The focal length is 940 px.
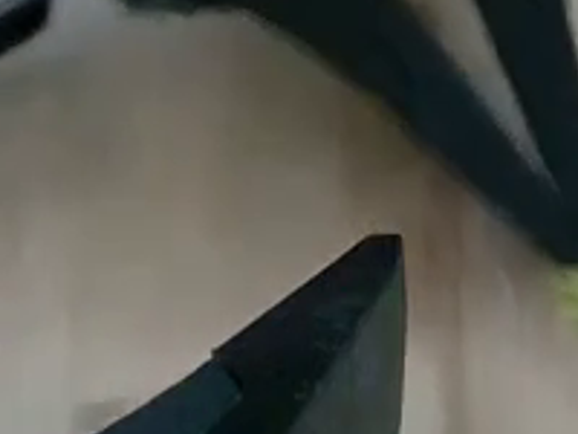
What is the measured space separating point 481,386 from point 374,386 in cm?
6.3

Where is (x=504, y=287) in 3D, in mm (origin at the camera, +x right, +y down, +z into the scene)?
(35, 12, 149)

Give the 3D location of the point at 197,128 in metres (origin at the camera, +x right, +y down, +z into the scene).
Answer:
(-0.015, -0.016, 0.173)

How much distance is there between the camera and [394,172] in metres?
0.16

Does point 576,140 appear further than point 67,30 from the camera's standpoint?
No

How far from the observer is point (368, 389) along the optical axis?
8.4 centimetres

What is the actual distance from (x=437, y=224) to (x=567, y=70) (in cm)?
3.7

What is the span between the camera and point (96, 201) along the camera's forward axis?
0.17 metres

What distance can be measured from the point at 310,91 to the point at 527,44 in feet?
0.17

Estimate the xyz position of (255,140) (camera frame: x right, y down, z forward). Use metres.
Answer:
(-0.005, -0.014, 0.170)

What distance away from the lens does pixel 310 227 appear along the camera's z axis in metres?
0.16

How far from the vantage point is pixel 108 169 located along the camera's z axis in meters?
0.17

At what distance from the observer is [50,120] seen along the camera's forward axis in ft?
0.59

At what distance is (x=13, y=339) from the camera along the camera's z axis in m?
0.16

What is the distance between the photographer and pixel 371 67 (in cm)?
13.1

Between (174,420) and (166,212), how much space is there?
0.10m

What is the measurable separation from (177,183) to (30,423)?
0.04 m

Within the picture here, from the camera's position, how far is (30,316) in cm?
16.5

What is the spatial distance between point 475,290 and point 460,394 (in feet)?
0.06
